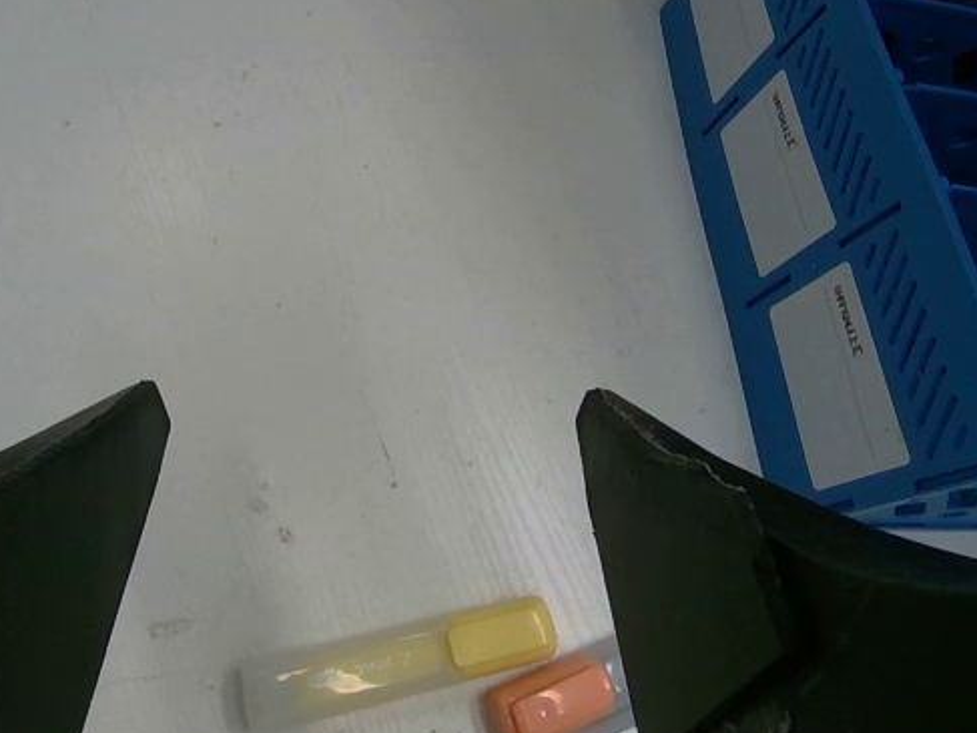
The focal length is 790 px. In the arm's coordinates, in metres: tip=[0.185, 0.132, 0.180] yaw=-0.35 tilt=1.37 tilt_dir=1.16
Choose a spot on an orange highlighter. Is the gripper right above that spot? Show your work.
Orange highlighter: at (566, 695)
Spot straight below the gripper: (262, 559)
Gap right in the picture ≈ 0.112 m
Gap up in the picture ≈ -0.045 m
Picture right, in the arm's axes = (cos(yaw), sin(yaw)) = (cos(-0.35), sin(-0.35)) = (0.939, -0.343)
Picture up, in the arm's axes = (-sin(yaw), cos(yaw)) = (0.343, 0.939)
Move = gap right · picture right + gap up · picture up = 0.112 · (0.939, -0.343) + (-0.045) · (0.343, 0.939) = (0.090, -0.081) m
Target = tip + move = (0.185, 0.132) + (0.090, -0.081) = (0.275, 0.051) m
Distance to move = √(0.090² + (-0.081)²) = 0.121 m
Lined up (within 0.02 m)? 0.121 ≥ 0.02, so no
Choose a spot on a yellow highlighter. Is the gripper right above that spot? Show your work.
Yellow highlighter: at (303, 685)
Spot straight below the gripper: (262, 559)
Gap right in the picture ≈ 0.019 m
Gap up in the picture ≈ -0.042 m
Picture right, in the arm's axes = (cos(yaw), sin(yaw)) = (cos(-0.35), sin(-0.35)) = (0.939, -0.343)
Picture up, in the arm's axes = (-sin(yaw), cos(yaw)) = (0.343, 0.939)
Move = gap right · picture right + gap up · picture up = 0.019 · (0.939, -0.343) + (-0.042) · (0.343, 0.939) = (0.003, -0.046) m
Target = tip + move = (0.185, 0.132) + (0.003, -0.046) = (0.188, 0.086) m
Distance to move = √(0.003² + (-0.046)²) = 0.046 m
Lined up (within 0.02 m)? 0.046 ≥ 0.02, so no
